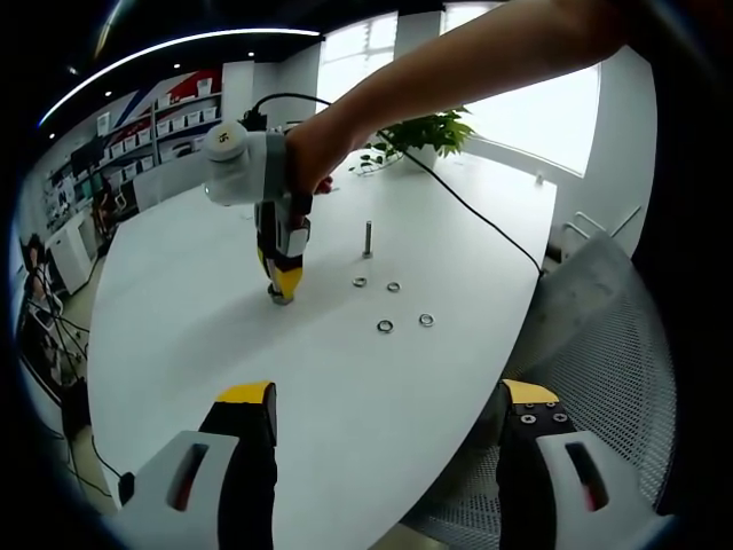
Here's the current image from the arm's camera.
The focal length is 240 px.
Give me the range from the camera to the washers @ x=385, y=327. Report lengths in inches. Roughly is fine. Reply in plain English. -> From the lens, the washers @ x=385, y=327 is about 11 inches away.
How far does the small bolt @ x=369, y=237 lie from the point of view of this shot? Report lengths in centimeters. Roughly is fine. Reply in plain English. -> The estimated depth of the small bolt @ x=369, y=237 from the camera is 37 centimeters.
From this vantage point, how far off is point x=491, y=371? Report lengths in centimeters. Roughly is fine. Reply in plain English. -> Measured from the camera, point x=491, y=371 is 23 centimeters away.
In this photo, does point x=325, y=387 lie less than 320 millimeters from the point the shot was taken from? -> Yes
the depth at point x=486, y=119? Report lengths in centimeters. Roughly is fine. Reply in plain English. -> The camera is separated from point x=486, y=119 by 189 centimeters.
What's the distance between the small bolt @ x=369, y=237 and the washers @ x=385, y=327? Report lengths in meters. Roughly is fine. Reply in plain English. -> The 3D distance between the small bolt @ x=369, y=237 and the washers @ x=385, y=327 comes to 0.15 meters.
